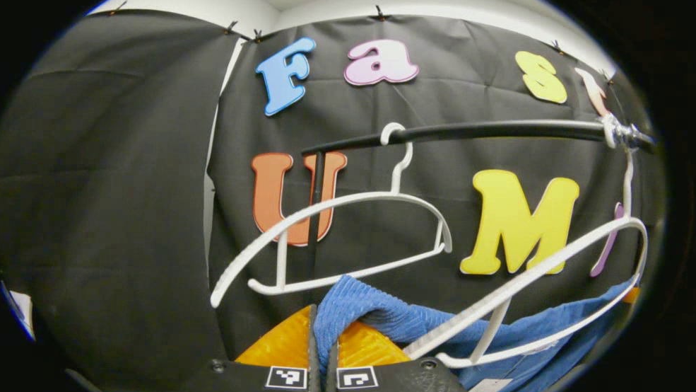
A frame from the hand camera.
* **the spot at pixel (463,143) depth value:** 478 mm.
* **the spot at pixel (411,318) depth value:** 119 mm.
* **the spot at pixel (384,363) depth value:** 69 mm.
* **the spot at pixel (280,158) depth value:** 600 mm.
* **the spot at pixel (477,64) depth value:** 462 mm.
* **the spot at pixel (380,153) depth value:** 537 mm.
